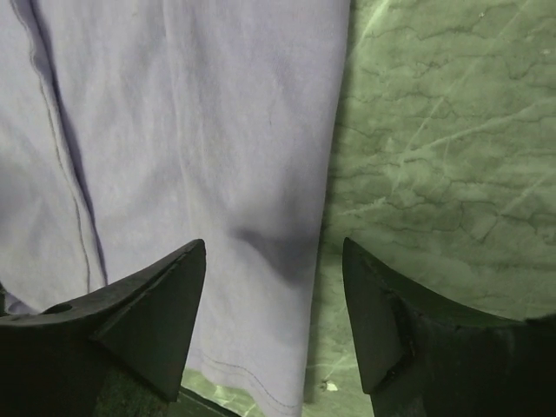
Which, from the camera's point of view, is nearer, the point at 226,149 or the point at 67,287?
the point at 226,149

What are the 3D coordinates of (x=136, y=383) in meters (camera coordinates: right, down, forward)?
(-0.037, 0.044, 0.083)

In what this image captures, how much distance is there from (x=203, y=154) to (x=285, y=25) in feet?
0.219

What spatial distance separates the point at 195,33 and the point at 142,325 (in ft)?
0.363

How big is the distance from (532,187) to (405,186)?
4.1cm

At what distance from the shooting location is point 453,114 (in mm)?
113

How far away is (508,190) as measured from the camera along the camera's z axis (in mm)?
116

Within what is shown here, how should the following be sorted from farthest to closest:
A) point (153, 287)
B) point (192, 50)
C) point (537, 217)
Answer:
1. point (192, 50)
2. point (537, 217)
3. point (153, 287)

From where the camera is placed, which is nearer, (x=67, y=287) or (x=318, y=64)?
(x=318, y=64)

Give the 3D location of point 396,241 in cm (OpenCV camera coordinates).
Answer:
(4.6, 1.4, 14.0)

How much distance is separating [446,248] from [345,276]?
41 millimetres

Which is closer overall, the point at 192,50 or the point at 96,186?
the point at 192,50

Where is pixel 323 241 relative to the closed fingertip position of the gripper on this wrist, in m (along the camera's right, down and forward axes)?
(0.023, -0.003, 0.005)

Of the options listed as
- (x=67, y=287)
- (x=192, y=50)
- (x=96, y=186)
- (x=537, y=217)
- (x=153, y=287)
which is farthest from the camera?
(x=67, y=287)

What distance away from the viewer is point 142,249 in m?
0.208

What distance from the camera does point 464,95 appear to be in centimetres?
10.9

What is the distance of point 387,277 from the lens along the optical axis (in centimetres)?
10.0

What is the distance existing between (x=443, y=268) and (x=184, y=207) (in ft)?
0.413

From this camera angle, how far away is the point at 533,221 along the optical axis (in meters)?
0.116

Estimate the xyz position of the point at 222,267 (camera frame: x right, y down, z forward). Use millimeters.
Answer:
(-34, 33, 185)

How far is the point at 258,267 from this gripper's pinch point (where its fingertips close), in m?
0.027

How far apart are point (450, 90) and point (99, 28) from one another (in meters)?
0.152

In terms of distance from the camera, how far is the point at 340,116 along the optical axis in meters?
0.128

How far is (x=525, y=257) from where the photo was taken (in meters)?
0.122

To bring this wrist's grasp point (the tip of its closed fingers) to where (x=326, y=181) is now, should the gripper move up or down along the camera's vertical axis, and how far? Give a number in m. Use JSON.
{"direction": "up", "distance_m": 0.029}

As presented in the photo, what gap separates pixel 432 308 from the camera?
0.076 m

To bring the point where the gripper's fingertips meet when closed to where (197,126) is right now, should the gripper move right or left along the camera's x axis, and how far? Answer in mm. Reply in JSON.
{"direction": "left", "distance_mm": 34}
